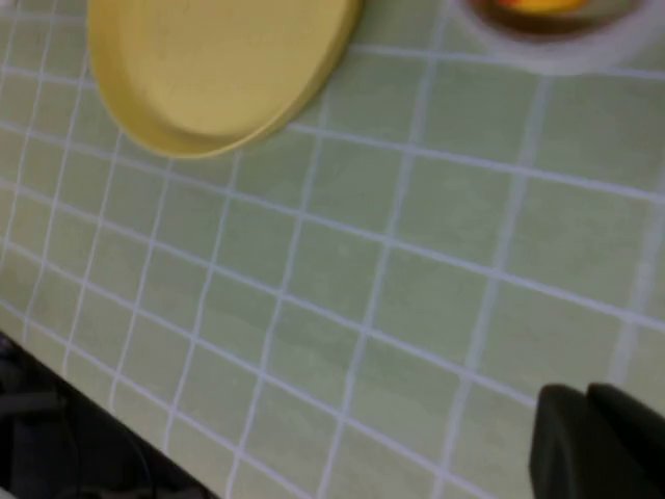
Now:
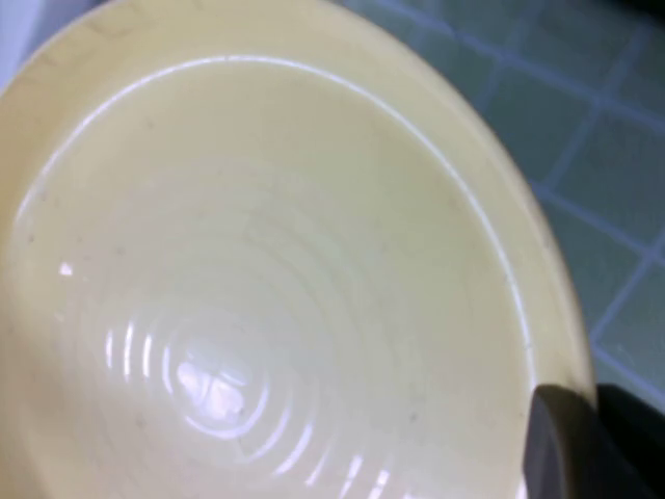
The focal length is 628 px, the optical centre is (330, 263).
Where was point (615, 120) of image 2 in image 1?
out of view
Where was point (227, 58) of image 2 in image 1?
out of view
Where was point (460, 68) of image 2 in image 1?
out of view
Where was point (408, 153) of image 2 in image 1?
out of view
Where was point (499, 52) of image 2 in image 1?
out of view
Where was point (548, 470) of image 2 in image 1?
on the gripper
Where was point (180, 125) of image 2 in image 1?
out of view
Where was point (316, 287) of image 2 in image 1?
out of view
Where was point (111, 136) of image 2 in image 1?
out of view
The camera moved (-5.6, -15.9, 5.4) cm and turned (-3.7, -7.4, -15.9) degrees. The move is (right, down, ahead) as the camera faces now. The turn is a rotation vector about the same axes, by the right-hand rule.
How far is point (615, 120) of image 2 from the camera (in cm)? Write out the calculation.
Same point in image 1: out of view, so can't triangulate
Depth: about 26.1 cm
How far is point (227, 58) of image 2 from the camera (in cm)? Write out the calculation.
Same point in image 1: out of view, so can't triangulate
Depth: about 18.1 cm
